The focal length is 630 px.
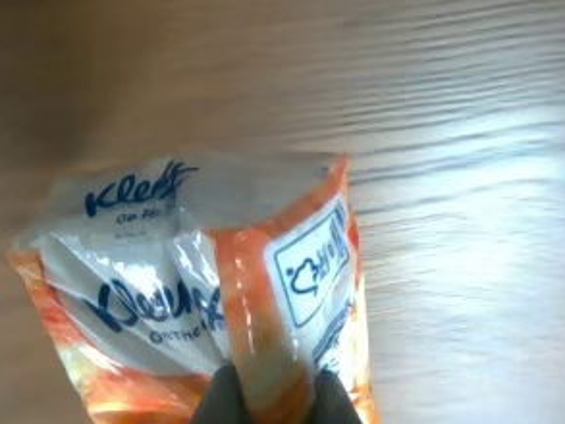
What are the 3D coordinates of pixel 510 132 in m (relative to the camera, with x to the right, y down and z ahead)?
(0.064, -0.023, 0.175)

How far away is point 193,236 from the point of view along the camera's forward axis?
8.1 centimetres

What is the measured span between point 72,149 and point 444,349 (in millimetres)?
142

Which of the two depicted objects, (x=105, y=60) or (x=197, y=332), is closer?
(x=197, y=332)

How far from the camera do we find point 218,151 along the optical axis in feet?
0.535

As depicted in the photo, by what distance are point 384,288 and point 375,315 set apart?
0.011 m

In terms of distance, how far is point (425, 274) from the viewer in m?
0.200

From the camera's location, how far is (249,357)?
0.079m

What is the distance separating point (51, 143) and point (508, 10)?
120 millimetres

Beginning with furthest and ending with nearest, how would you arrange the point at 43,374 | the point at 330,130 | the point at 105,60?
the point at 43,374 > the point at 330,130 > the point at 105,60

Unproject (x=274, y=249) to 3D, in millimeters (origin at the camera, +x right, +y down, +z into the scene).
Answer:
(-1, 5, 78)

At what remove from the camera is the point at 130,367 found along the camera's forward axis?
9.9 cm

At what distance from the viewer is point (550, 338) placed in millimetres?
227

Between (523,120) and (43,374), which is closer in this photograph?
(523,120)

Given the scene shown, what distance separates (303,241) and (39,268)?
4.3 centimetres

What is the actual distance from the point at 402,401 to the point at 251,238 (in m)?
0.175

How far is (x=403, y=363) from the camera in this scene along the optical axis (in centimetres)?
22.1

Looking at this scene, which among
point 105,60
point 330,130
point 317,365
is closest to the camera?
point 317,365

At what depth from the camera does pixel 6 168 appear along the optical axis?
0.157m

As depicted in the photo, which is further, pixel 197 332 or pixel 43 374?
pixel 43 374

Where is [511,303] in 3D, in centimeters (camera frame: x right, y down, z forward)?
(7.7, 3.1, 21.4)

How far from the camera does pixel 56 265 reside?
9.4 cm
